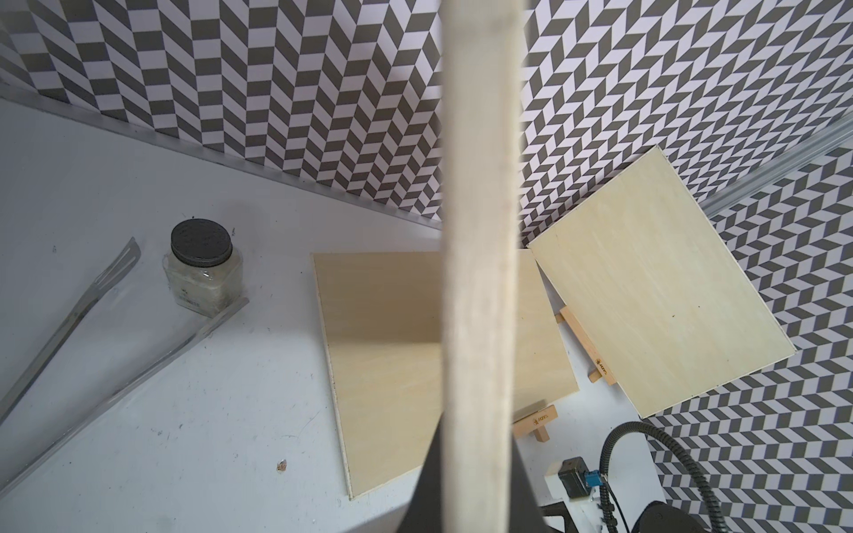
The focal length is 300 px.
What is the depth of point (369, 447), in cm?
37.2
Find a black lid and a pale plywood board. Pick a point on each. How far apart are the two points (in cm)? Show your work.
Black lid: pixel (202, 247), depth ≈ 29.5 cm
Pale plywood board: pixel (644, 272), depth ≈ 61.2 cm
Difference in the image plane ≈ 65.3 cm
Depth difference = 61.2 − 29.5 = 31.7 cm
Distance = √(difference in the image plane² + depth difference²) = √(65.3² + 31.7²) = 72.6 cm
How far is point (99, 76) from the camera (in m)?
0.360
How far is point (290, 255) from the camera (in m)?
0.469
